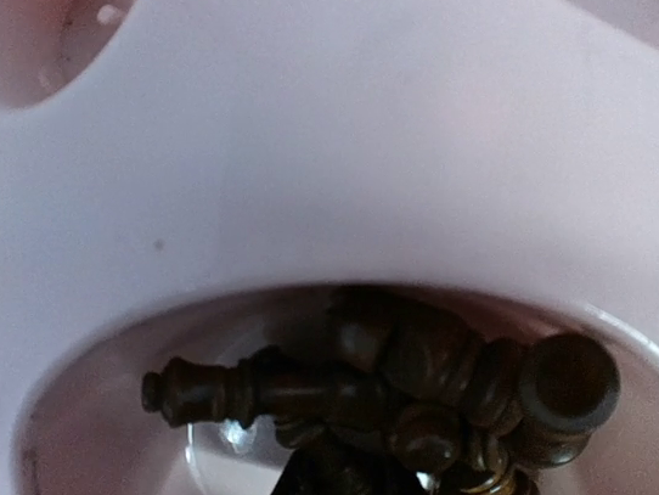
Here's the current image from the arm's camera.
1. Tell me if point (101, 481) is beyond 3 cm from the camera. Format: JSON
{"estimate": true}
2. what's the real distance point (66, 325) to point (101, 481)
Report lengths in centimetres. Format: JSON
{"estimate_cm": 4.8}
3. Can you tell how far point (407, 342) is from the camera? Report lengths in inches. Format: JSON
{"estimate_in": 2.4}
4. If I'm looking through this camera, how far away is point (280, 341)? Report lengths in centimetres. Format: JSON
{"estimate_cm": 7.8}
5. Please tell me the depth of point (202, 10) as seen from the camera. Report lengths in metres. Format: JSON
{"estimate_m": 0.032}
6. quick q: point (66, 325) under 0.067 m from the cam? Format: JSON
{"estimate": true}
